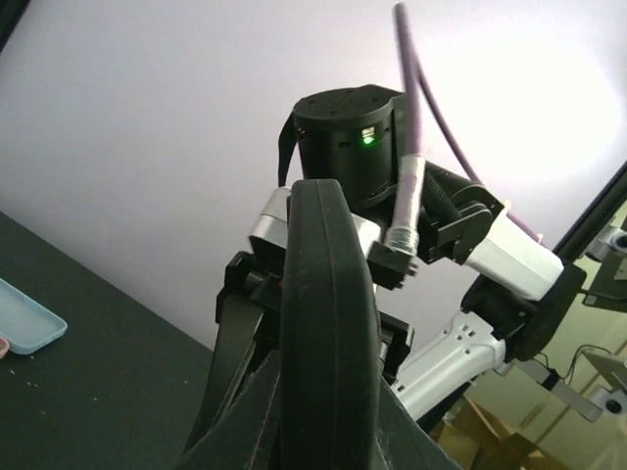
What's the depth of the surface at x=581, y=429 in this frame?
2.577 m.
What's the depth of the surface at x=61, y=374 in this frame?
0.428 m.
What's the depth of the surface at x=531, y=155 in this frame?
0.678 m.
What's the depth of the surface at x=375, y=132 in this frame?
0.212 m.
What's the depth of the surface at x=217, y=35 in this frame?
0.647 m.
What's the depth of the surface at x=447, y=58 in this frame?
0.653 m.
